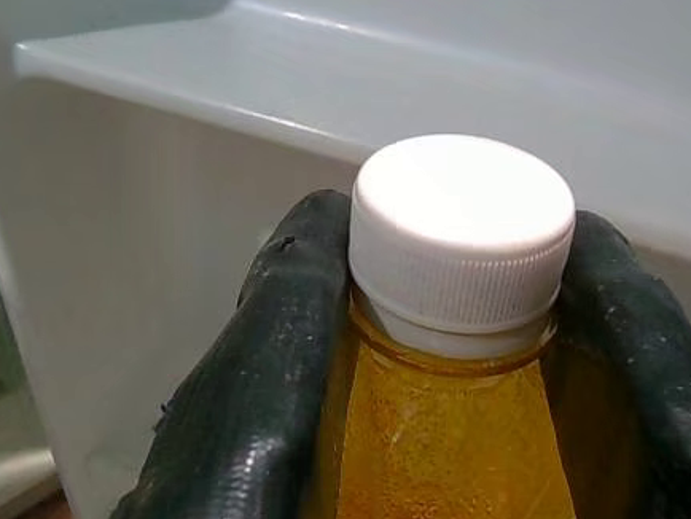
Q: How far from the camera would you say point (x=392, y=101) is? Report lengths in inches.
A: Approx. 7.0 inches
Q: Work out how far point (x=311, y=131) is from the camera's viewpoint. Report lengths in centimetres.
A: Approx. 16.3 centimetres
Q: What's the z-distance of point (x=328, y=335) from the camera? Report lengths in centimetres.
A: Approx. 6.7 centimetres
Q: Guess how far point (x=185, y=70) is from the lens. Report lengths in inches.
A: Approx. 7.3 inches
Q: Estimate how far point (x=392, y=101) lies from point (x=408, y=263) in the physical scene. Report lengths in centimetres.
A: Approx. 11.6 centimetres
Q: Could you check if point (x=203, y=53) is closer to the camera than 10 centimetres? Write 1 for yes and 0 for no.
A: 0
